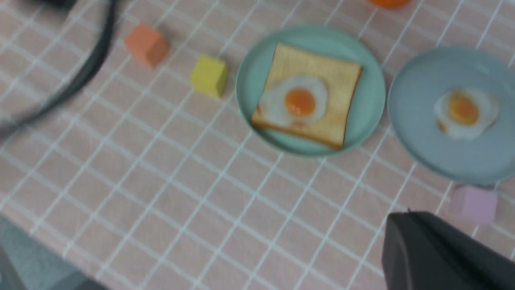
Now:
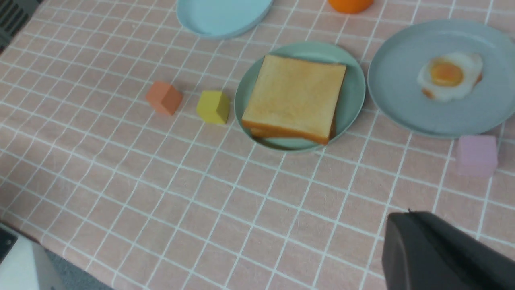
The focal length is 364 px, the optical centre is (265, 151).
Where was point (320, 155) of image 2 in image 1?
[320, 163]
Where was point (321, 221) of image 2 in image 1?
[310, 235]
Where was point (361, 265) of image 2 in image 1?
[342, 286]
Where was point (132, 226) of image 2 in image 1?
[93, 195]
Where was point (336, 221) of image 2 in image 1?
[325, 237]
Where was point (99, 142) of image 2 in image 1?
[53, 78]
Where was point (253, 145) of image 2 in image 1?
[249, 132]
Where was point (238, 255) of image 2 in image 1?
[216, 251]
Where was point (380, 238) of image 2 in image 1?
[365, 263]
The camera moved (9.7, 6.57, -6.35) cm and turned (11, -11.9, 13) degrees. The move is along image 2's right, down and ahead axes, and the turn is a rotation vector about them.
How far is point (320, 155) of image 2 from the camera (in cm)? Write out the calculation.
Match in image 1: (320, 163)
Lens distortion: small
Corrected for the turn = (320, 163) rotated by (-11, 11.9, -13) degrees = (413, 214)
Disparity in x = 413 - 320 = 93 px
Pixels from centre = 413 - 265 = 148 px
Depth = (focal length × move right - pixels from centre × move ahead) / disparity = (364 × 9.7 - 148 × (-6.35)) / 93 = (3530.8 - (-939.8)) / 93 = 4470.6 / 93 = 48.1 cm
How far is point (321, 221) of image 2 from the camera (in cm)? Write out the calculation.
Match in image 1: (310, 235)
Lens distortion: small
Corrected for the turn = (310, 235) rotated by (-11, 11.9, -13) degrees = (424, 296)
Disparity in x = 424 - 321 = 103 px
Pixels from centre = 424 - 265 = 159 px
Depth = (focal length × move right - pixels from centre × move ahead) / disparity = (364 × 9.7 - 159 × (-6.35)) / 103 = (3530.8 - (-1009.65)) / 103 = 4540.45 / 103 = 44.1 cm
